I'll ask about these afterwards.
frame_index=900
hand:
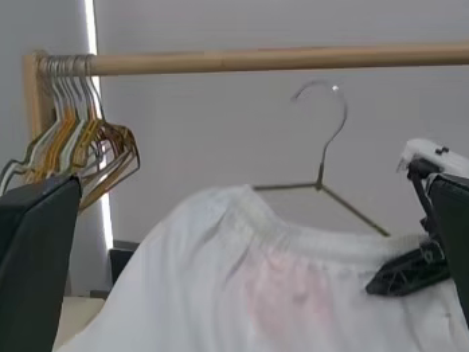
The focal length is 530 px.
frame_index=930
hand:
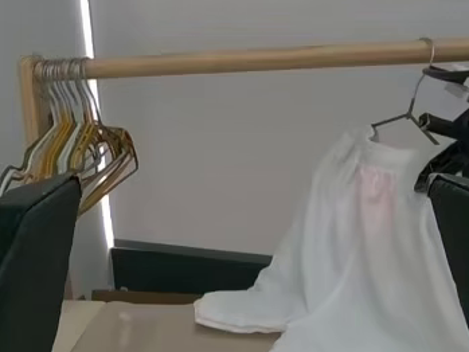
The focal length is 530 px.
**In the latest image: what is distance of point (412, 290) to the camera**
24.8 in

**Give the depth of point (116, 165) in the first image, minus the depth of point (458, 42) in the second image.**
10.6 in

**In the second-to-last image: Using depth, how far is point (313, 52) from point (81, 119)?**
13.4 in

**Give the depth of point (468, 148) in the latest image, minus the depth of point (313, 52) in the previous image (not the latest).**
-6.1 in

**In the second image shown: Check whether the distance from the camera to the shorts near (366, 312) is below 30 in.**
Yes

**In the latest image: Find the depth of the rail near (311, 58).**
25.1 in

